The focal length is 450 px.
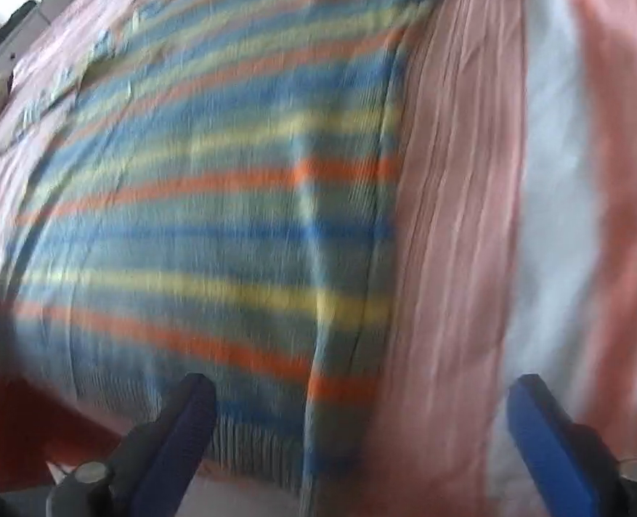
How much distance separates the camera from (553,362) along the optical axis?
12.7 cm

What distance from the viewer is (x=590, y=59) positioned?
16.4cm

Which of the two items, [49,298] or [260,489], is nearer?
[260,489]

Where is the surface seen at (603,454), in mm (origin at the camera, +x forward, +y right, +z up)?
(69, 55, -39)

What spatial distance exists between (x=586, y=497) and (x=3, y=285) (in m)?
0.443

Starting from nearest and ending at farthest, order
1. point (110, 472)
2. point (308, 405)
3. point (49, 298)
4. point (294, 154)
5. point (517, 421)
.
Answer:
point (110, 472), point (517, 421), point (308, 405), point (294, 154), point (49, 298)

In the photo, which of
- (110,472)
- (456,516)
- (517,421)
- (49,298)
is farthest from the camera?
(49,298)

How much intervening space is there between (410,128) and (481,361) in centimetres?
10.8

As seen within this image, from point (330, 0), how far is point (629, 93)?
0.209 meters

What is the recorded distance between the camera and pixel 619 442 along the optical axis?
4.18 inches

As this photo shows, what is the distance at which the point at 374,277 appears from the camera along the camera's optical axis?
170 mm

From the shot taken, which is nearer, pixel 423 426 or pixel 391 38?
pixel 423 426

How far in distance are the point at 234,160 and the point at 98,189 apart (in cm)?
13.8

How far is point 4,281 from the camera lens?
13.57 inches

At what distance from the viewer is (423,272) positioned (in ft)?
0.539

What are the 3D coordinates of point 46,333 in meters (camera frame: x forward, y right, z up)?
(0.276, -0.196, -0.053)

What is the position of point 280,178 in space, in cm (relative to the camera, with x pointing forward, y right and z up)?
(20.3, -1.7, 3.6)

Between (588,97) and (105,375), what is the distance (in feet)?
0.924

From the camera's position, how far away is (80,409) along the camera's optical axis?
0.843 feet

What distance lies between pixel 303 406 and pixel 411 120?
13.2 centimetres

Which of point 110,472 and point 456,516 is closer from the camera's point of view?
point 110,472

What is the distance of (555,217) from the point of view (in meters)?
0.143

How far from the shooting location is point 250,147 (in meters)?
0.222
